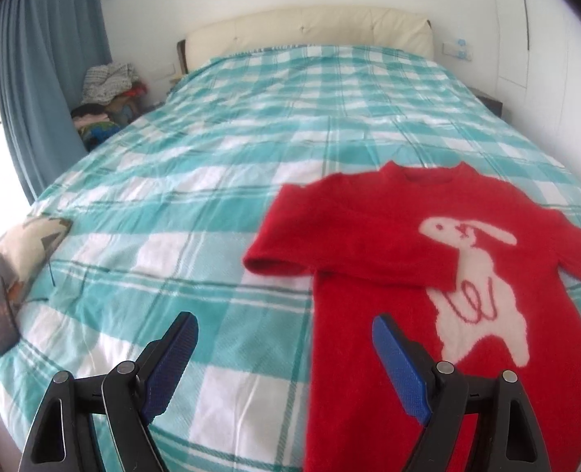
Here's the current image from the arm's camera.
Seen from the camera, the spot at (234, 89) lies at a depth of 1.08 metres.
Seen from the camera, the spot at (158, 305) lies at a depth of 0.25 metres.
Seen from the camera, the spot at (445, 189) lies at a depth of 0.33 metres.
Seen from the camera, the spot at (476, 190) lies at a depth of 0.31 metres.
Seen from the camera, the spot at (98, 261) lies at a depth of 0.32 metres.
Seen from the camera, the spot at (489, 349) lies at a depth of 0.16 metres.
